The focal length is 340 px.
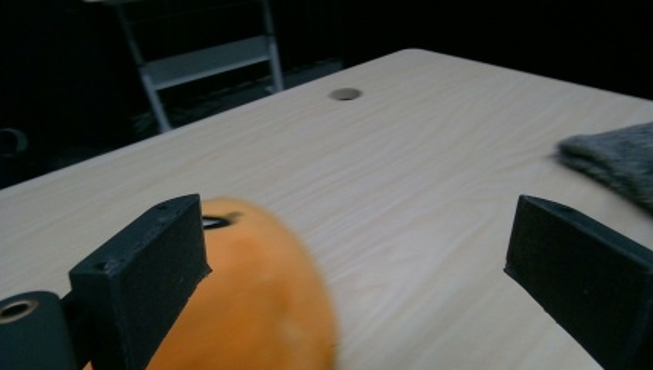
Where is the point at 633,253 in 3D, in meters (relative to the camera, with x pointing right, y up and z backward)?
(0.057, -0.013, -0.062)

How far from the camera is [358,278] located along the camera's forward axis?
0.246m

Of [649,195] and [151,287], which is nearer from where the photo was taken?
[151,287]

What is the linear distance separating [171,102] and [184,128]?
5.967 ft

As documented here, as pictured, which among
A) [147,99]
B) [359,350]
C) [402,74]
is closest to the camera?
[359,350]

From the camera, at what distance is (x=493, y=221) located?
0.920ft

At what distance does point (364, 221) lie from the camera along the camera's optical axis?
11.50 inches

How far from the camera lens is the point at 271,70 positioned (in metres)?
2.136

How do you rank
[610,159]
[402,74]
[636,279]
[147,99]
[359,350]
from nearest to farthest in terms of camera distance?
[636,279], [359,350], [610,159], [402,74], [147,99]

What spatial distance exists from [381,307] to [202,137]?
0.325 metres

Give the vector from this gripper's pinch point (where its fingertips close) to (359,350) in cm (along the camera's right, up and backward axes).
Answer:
(1.1, -9.4, -9.0)

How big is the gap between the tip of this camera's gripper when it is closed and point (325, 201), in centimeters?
20.4

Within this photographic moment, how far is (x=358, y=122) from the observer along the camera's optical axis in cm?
43.7

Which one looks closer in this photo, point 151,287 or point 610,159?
point 151,287

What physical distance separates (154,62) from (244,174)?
1.811 metres

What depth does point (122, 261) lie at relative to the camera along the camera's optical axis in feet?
0.201

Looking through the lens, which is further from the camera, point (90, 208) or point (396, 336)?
point (90, 208)

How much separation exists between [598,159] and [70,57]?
171.6 centimetres

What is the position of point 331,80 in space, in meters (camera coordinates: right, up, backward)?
(0.009, 0.177, -0.566)

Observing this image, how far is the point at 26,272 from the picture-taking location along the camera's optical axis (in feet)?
0.903

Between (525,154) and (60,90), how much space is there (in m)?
1.699

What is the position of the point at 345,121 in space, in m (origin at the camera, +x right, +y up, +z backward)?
(0.025, 0.085, -0.442)

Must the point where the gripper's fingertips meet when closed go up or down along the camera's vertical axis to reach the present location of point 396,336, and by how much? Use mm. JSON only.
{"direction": "down", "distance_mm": 88}

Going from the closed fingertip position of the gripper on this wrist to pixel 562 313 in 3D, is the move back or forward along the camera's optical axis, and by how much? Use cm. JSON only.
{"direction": "back", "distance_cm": 3.7}

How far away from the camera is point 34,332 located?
0.050 meters

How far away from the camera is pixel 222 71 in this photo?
2.021 m

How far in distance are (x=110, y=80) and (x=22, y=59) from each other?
28.3 cm
